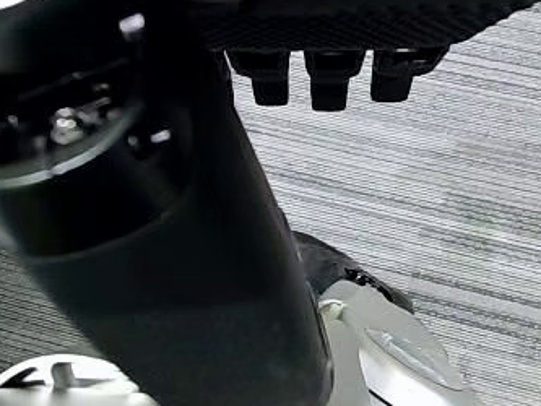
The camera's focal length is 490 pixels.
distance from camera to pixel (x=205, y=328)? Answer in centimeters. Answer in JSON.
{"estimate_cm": 7.2}
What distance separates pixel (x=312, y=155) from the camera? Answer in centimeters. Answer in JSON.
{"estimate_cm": 71.8}
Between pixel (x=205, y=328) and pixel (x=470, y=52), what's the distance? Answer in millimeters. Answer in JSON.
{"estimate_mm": 747}
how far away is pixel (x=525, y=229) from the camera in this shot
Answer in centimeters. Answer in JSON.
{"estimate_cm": 63.2}
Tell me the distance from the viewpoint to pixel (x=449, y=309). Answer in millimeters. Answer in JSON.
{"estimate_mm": 603}
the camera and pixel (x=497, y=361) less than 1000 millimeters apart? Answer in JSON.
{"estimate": true}
